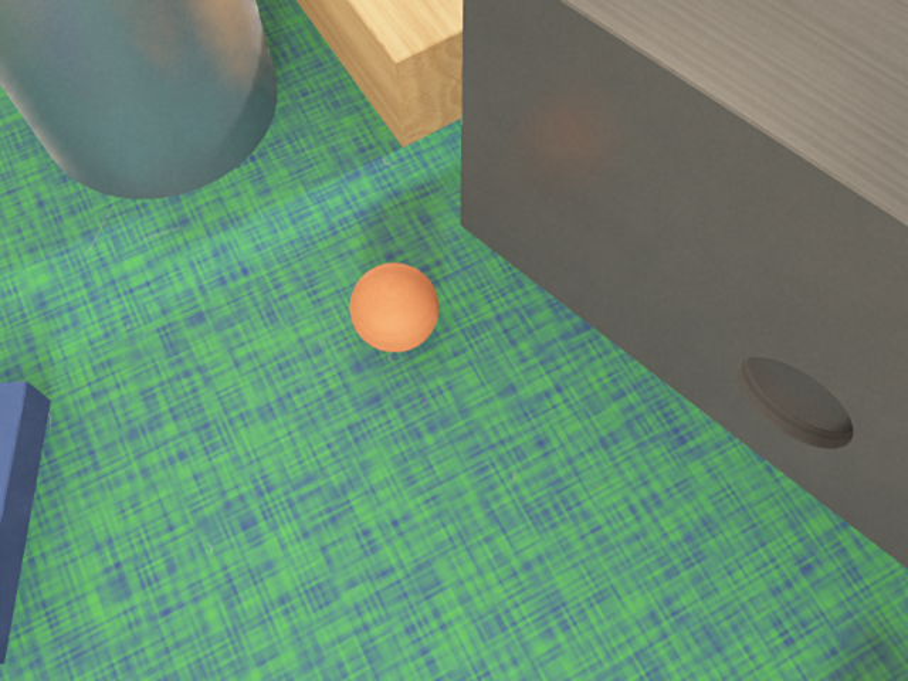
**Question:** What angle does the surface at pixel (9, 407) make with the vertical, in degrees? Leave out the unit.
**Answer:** 90

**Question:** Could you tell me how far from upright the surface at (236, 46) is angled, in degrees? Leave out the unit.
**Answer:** 0

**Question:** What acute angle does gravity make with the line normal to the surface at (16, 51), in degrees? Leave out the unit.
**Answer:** 90

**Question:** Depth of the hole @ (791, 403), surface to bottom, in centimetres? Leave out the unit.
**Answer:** 0.6

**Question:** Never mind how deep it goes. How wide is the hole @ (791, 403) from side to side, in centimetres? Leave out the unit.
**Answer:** 3.1

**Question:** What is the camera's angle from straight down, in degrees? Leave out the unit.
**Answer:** 24

